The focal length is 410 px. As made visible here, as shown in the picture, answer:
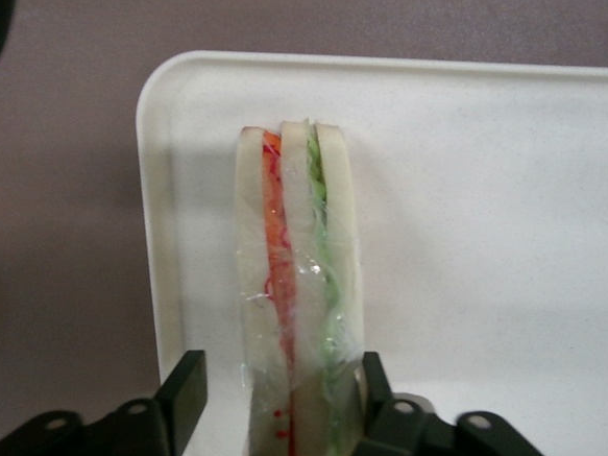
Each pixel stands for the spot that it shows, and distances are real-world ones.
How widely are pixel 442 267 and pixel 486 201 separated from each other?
39mm

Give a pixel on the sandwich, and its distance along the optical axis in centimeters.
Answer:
(297, 326), 13.6 centimeters

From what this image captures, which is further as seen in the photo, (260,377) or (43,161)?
(43,161)

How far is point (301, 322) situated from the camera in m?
0.136

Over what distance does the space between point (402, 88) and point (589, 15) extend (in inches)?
3.19

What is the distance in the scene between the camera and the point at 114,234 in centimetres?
22.6

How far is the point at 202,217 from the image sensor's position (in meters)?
0.213

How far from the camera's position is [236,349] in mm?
234

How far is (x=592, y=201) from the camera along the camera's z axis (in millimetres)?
188

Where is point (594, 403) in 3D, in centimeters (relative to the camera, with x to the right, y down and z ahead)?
(16.3, 9.8, 21.8)

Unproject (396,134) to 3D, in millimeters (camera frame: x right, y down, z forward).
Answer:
(44, -44, 189)

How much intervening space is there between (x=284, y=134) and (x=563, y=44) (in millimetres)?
126

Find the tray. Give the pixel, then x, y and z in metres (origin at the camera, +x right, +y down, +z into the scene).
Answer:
(500,242), at (0.098, 0.007, 0.198)

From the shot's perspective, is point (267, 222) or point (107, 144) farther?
point (107, 144)

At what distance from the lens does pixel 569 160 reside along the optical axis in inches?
7.23

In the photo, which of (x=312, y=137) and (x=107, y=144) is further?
(x=107, y=144)

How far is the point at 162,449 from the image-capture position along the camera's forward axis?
8.9 centimetres

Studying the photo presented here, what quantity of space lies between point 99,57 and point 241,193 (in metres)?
0.111

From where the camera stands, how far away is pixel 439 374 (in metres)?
0.224
